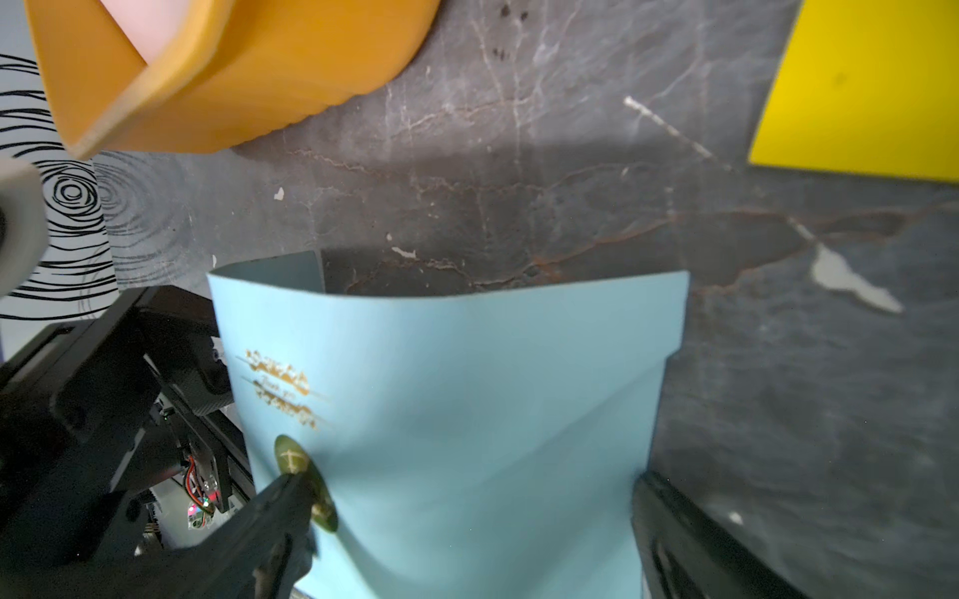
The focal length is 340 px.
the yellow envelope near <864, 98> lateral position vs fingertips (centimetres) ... right: 7.2
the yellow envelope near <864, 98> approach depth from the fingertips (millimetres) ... 8
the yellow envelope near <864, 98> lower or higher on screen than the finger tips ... higher
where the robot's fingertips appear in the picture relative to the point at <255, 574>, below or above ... above
